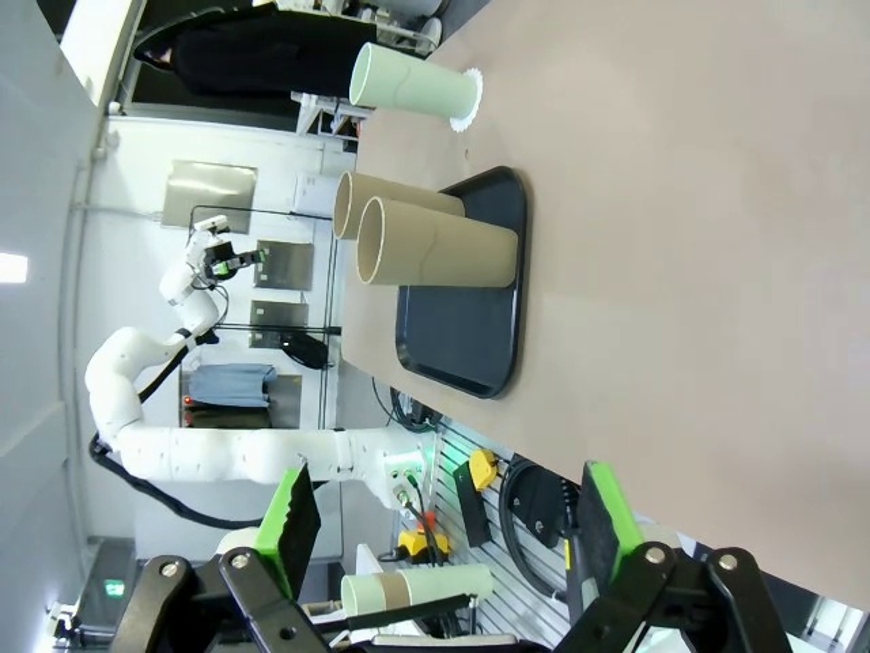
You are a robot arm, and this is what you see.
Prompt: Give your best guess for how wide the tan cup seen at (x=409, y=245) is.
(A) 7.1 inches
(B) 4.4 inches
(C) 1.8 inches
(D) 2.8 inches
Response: D

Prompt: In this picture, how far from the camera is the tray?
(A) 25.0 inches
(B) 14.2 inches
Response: A

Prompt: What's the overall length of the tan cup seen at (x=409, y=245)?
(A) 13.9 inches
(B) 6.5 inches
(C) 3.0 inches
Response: B

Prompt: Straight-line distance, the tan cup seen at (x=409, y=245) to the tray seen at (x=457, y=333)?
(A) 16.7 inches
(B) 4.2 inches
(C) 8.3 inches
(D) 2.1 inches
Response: C

